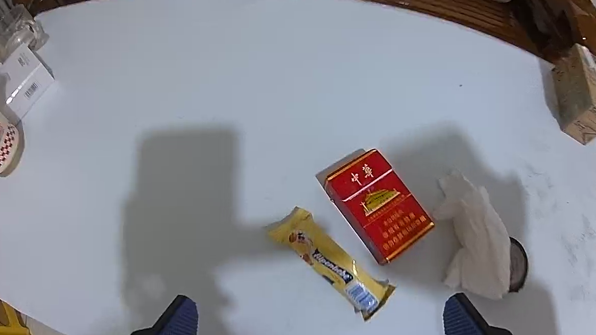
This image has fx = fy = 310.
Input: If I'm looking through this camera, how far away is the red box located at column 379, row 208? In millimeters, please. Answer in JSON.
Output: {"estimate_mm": 258}
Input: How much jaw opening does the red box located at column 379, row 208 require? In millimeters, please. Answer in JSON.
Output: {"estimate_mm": 58}
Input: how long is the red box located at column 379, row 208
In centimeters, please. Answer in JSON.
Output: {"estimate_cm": 8.7}
